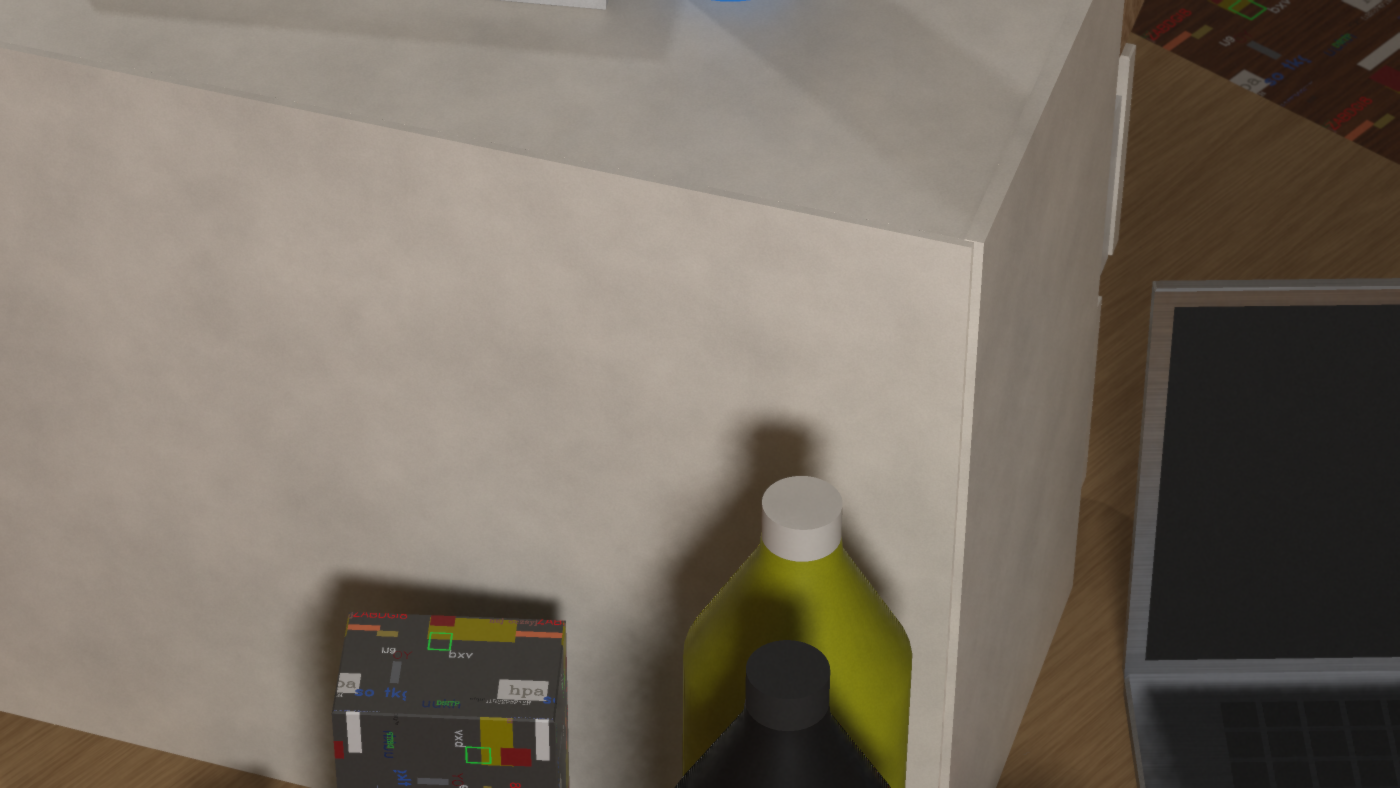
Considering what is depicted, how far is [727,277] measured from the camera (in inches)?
62.15

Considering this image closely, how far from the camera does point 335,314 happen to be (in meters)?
1.66

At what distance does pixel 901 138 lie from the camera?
5.192ft

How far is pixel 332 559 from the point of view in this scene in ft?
5.74

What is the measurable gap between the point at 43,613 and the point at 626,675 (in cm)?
27.8

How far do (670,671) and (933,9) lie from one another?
300 mm

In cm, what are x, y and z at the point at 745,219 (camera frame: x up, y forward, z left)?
(6.6, 155.8, -1.7)

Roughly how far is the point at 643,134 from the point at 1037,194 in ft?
0.53

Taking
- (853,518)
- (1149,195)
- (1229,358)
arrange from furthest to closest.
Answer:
1. (1149,195)
2. (1229,358)
3. (853,518)

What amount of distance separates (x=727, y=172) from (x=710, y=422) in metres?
0.12

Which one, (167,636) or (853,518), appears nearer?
(853,518)

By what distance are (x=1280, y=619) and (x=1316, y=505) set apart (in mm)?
65

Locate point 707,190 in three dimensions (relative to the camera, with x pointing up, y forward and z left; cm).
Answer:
(7.7, 155.7, -0.3)

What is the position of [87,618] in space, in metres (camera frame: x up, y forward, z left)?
(-0.099, 1.822, 0.271)

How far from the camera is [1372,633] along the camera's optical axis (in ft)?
6.16

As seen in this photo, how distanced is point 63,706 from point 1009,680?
0.43 meters

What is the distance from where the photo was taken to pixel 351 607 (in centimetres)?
176.3

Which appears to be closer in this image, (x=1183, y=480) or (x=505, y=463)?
(x=505, y=463)

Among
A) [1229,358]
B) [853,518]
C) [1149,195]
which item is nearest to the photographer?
[853,518]

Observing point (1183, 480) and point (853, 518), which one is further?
point (1183, 480)

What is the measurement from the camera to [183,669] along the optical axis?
182.3cm

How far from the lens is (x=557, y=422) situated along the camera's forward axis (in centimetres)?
165.6

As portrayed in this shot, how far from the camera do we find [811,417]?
5.282 feet
